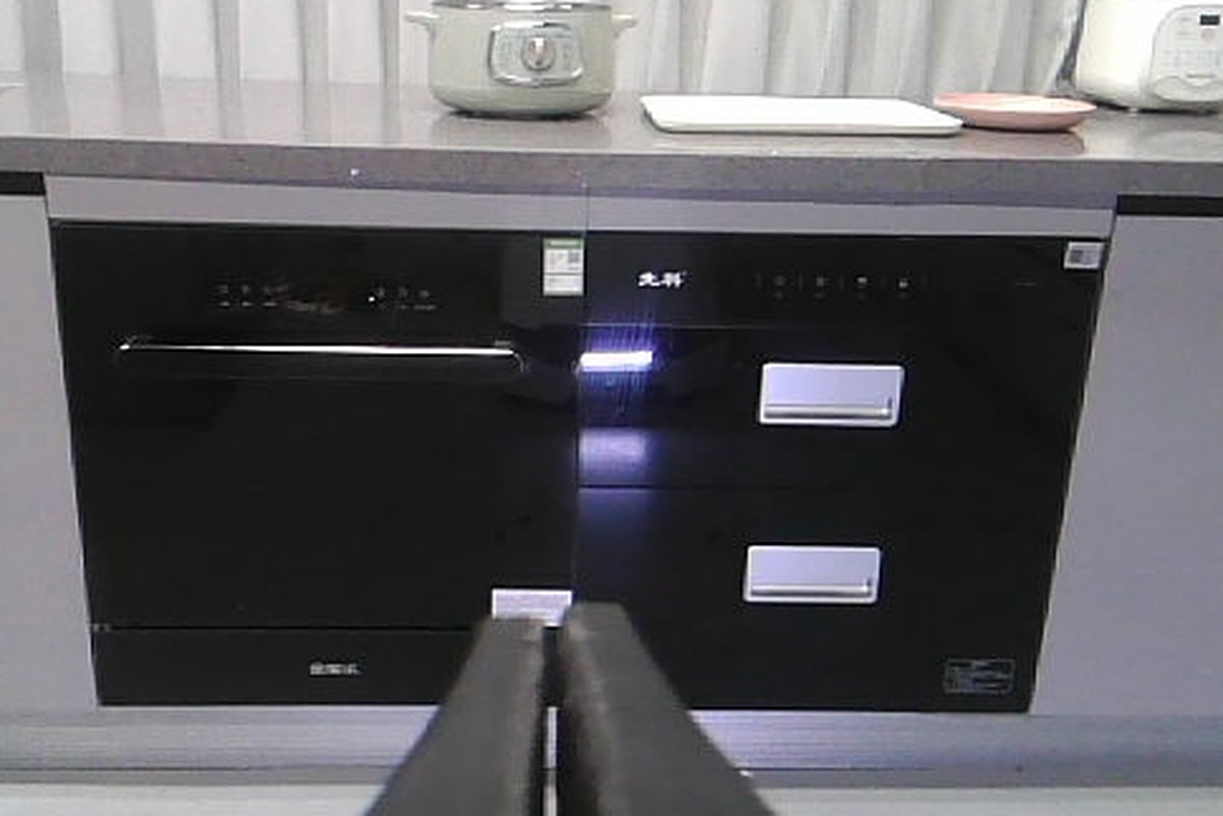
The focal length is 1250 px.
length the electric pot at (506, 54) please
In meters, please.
Somewhere around 0.2 m.

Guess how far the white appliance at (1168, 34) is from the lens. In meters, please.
Roughly 1.7 m from the viewpoint.

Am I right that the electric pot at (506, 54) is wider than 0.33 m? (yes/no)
no

